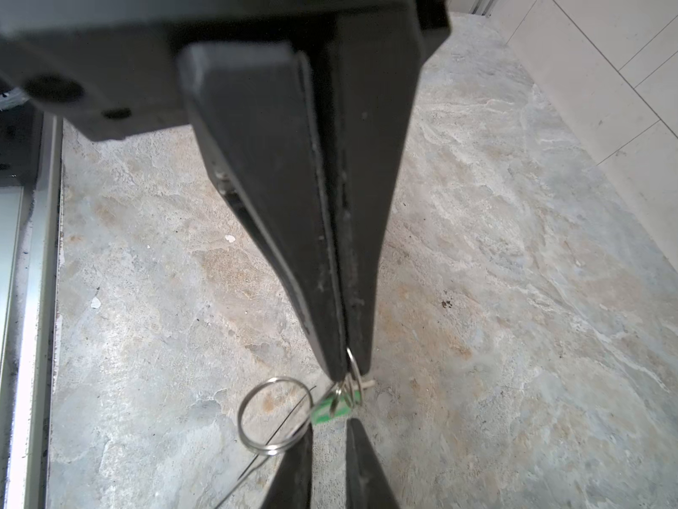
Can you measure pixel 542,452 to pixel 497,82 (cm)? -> 52 centimeters
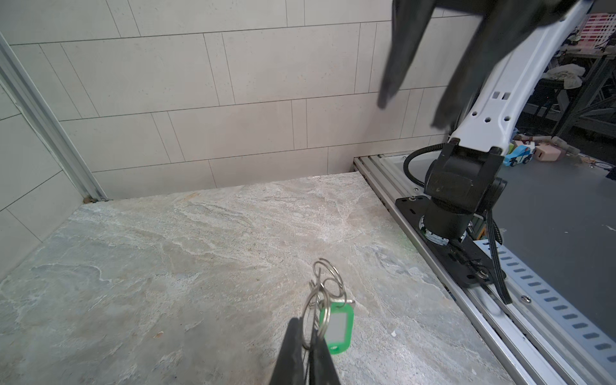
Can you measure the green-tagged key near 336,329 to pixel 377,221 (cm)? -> 33 centimeters
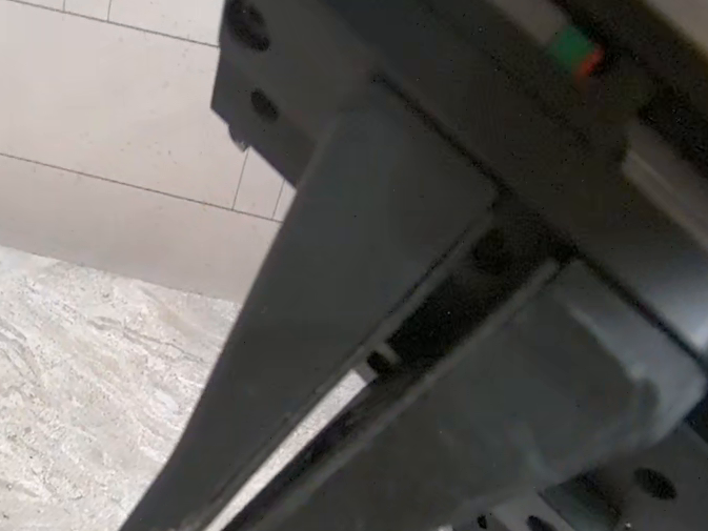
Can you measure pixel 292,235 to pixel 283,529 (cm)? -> 3 centimeters
